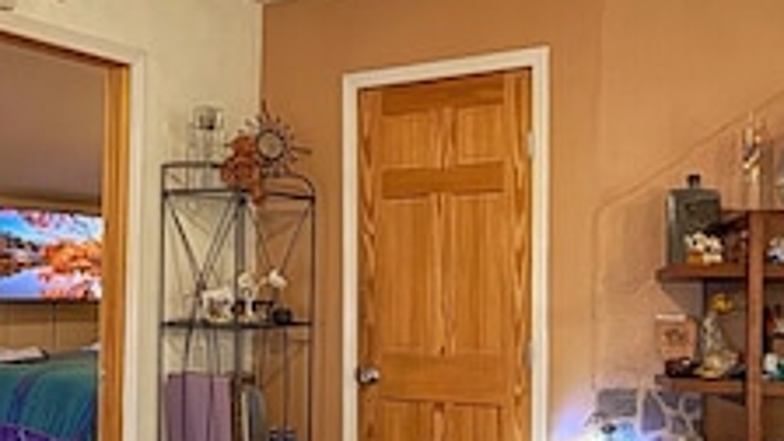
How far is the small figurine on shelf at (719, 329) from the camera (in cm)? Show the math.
Opposite edges: (719, 290), (719, 379)
True size ≈ 29.9 cm
Size in the image = 379 − 290 = 89 px
Focal length ≈ 1100 px
Depth = focal length × true size / size in the image = 1100 × 29.9 / 89 = 369.6 cm
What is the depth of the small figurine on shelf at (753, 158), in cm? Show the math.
Opposite edges: (752, 118), (751, 210)
True size ≈ 31.2 cm
Size in the image = √((752 − 751)² + (210 − 118)²) = 92 px
Depth = focal length × true size / size in the image = 1100 × 31.2 / 92 = 373.0 cm
